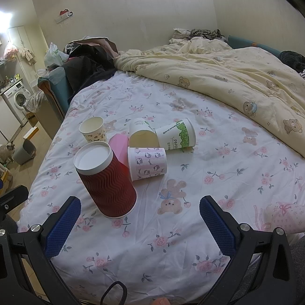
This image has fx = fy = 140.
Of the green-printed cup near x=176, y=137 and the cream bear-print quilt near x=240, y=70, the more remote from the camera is the cream bear-print quilt.
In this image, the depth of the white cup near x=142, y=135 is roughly 12 inches.
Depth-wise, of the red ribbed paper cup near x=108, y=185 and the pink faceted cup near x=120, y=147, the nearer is the red ribbed paper cup.
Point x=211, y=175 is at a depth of 11 inches.
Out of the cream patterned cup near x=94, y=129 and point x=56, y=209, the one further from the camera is the cream patterned cup near x=94, y=129.
